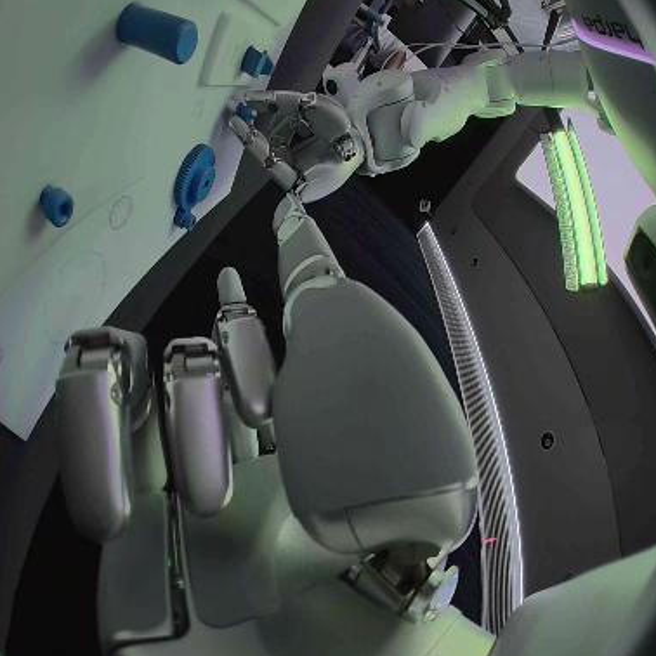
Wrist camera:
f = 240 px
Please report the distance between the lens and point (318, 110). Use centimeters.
Looks like 19.5 centimeters.
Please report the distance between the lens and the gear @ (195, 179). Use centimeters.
Looks like 19.2 centimeters.
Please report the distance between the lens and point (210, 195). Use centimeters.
Looks like 28.4 centimeters.
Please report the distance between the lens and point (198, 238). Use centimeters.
Looks like 33.6 centimeters.
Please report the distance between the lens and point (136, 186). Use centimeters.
Looks like 12.7 centimeters.
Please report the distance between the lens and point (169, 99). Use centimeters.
Looks like 10.9 centimeters.
